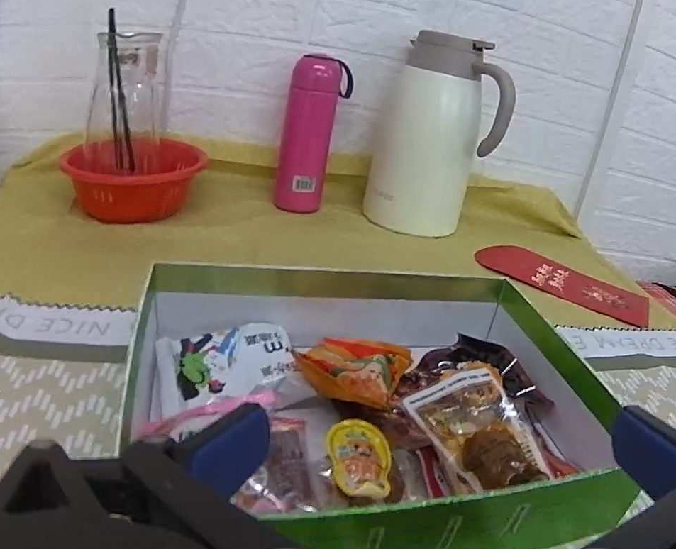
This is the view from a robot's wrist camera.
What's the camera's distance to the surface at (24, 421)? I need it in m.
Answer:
0.288 m.
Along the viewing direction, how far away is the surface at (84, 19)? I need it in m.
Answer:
0.595 m.
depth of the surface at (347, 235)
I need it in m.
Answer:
0.641 m.
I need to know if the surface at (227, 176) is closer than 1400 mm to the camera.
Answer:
Yes.
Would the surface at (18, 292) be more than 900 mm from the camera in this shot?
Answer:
No.
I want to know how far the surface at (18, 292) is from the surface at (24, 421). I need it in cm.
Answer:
16.6 cm.
